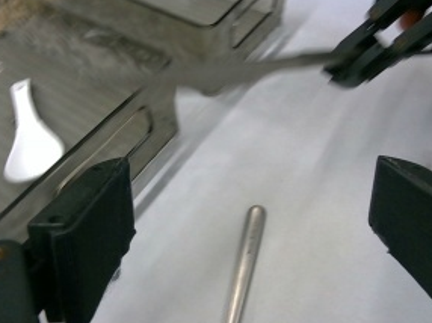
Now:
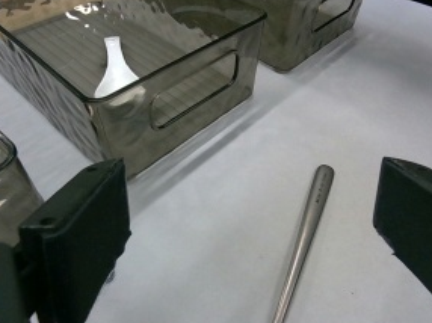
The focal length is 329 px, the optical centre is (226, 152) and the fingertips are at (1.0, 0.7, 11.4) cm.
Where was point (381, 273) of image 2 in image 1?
[313, 319]
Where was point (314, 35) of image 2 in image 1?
[237, 50]
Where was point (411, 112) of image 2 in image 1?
[342, 123]
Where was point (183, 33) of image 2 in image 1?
[97, 68]
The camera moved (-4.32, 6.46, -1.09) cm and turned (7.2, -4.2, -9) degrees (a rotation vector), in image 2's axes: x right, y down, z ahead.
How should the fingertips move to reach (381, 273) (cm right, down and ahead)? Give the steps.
In image 1: (313, 319)
Lens distortion: small
Corrected for the turn = (313, 319) rotated by (-7.2, 4.2, 9) degrees = (314, 394)
Shift in y = 394 − 273 = 121 px
Pixels from centre = 394 − 152 = 242 px
Depth = (focal length × move down − pixels from centre × move ahead) / shift = (329 × 6.46 − 242 × (-1.09)) / 121 = (2125.34 − (-263.78)) / 121 = 2389.12 / 121 = 19.7 cm
Right of the camera = (x − centre x) × depth / focal length = (381 − 226) × 19.7 / 329 = 9.3 cm
Down from the camera = (y − centre y) × depth / focal length = (273 − 152) × 19.7 / 329 = 7.2 cm
From the fingertips = (right, down, depth) − fingertips = (9.3, 7.2, 19.7) − (1.0, 0.7, 11.4) = (8.3, 6.5, 8.3) cm
If I closed now, would that point be between the fingertips? no
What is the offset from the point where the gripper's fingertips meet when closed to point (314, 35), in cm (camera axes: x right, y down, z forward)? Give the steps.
In image 1: (237, 50)
Lens distortion: small
Corrected for the turn = (237, 50) rotated by (-7.2, 4.2, 9) degrees = (273, 98)
Shift in y = 98 − 35 = 63 px
Pixels from centre = 98 − 152 = -54 px
Depth = (focal length × move down − pixels from centre × move ahead) / shift = (329 × 6.46 − (-54) × (-1.09)) / 63 = (2125.34 − 58.86) / 63 = 2066.48 / 63 = 32.8 cm
Right of the camera = (x − centre x) × depth / focal length = (314 − 226) × 32.8 / 329 = 8.8 cm
Down from the camera = (y − centre y) × depth / focal length = (35 − 152) × 32.8 / 329 = -11.7 cm
From the fingertips = (right, down, depth) − fingertips = (8.8, -11.7, 32.8) − (1.0, 0.7, 11.4) = (7.8, -12.4, 21.4) cm
If I closed now, would that point be between the fingertips? no
